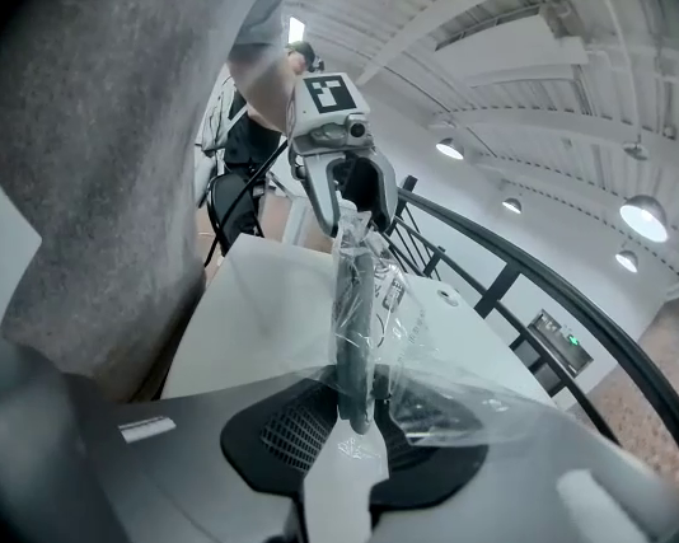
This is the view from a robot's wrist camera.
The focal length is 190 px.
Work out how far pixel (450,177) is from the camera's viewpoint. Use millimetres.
Approximately 4246 millimetres.
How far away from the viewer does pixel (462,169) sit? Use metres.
Roughly 4.140 metres.
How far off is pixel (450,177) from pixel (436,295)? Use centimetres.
I'd say 528.5 centimetres.
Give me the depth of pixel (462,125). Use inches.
101.9 inches from the camera.
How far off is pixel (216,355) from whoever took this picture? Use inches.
6.2 inches.
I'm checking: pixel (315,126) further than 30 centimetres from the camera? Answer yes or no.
no
